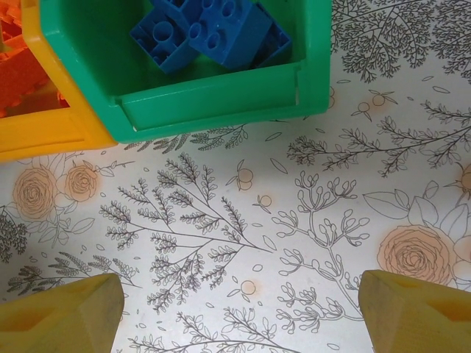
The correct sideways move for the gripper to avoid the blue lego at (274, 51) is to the left.
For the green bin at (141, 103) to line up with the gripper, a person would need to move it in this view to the right.
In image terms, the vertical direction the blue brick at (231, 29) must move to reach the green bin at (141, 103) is down.
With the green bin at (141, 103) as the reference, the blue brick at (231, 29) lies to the right in the picture.
